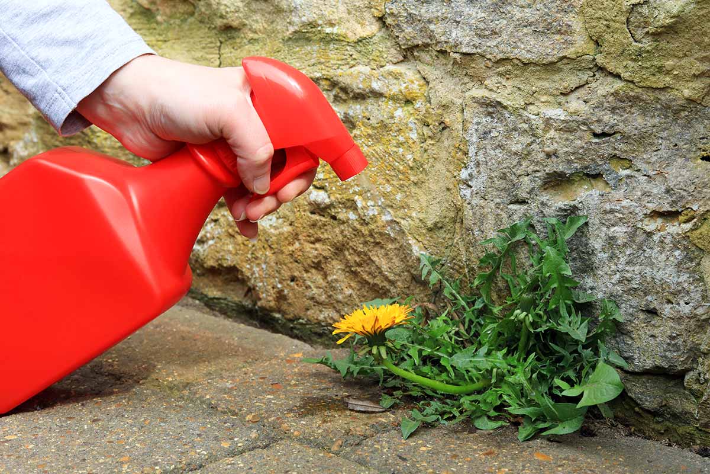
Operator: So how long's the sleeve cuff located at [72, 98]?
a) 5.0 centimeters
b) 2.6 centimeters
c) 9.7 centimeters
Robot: c) 9.7 centimeters
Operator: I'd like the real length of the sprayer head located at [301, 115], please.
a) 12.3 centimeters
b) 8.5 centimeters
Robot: a) 12.3 centimeters
